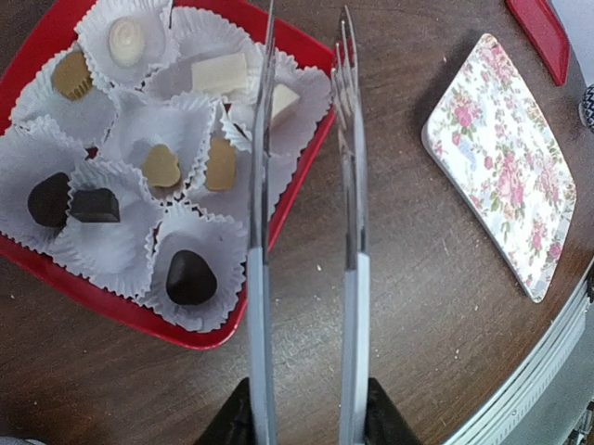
Turning the camera which way, left or right, would fail to move the red box seen at (128,312) toward the centre of the frame?
Answer:
right
Would the horizontal pixel coordinate of the centre be larger than that of the floral tray seen at (487,134)?
Answer:
no
Do you agree or disagree: the gripper isn't to the left of the white paper cup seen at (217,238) in the wrist camera image.
Answer:
agree
